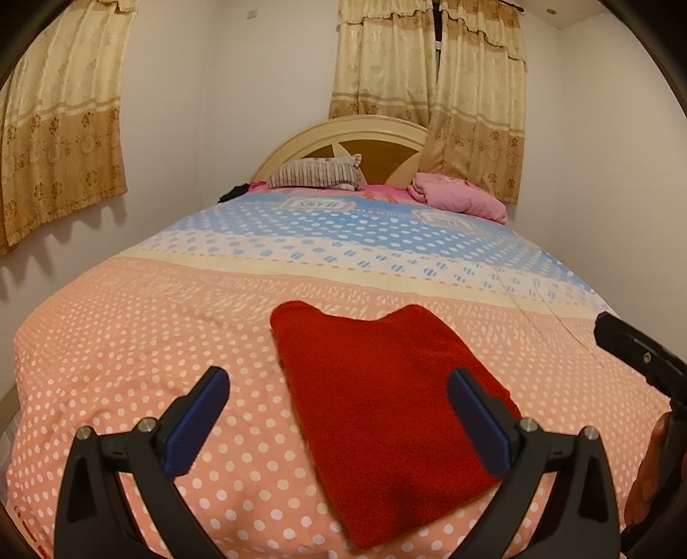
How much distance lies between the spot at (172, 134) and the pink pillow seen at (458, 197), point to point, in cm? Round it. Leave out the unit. 199
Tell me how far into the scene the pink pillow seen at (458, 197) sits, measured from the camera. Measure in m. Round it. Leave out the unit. 1.28
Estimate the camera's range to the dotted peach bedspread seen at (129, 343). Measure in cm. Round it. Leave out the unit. 27
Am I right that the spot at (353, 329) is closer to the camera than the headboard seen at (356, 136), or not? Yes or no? Yes.
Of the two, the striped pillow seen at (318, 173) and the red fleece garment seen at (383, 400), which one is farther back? striped pillow
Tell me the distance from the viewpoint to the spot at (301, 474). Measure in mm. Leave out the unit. 188
